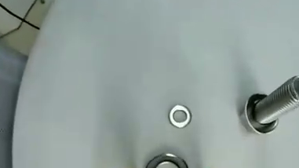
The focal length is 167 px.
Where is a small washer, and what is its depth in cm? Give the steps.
Pixel: (178, 117)
Endpoints: (171, 108), (187, 124)
Apparent size = √((187 − 171)² + (124 − 108)²) = 23 px
Actual size ≈ 1.9 cm
Distance = focal length × actual size ÷ apparent size = 167 × 1.9 ÷ 23 = 13.8 cm
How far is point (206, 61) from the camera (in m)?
0.154
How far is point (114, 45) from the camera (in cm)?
16.6
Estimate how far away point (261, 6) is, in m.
0.188
